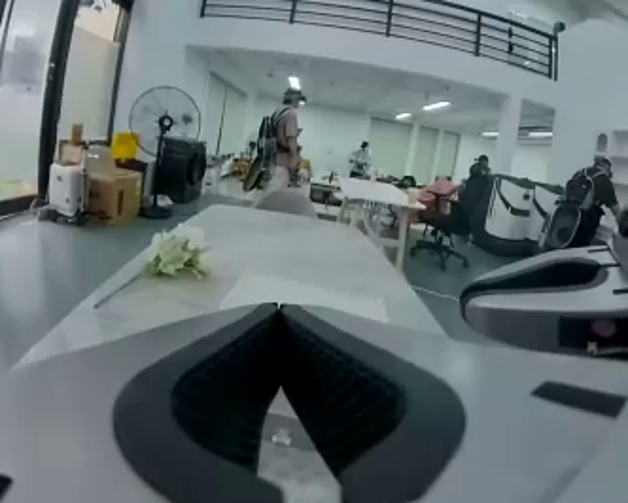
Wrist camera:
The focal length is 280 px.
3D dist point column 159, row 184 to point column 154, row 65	167cm
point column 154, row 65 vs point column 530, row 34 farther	point column 530, row 34
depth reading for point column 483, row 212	397cm
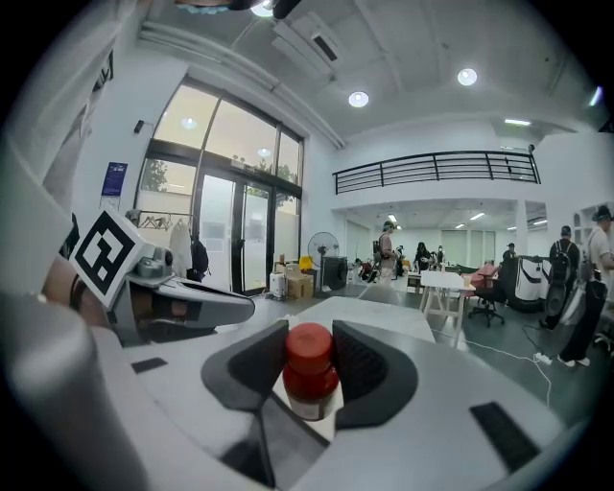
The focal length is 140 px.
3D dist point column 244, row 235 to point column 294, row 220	151cm
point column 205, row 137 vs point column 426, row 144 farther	point column 426, row 144
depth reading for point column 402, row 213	486cm
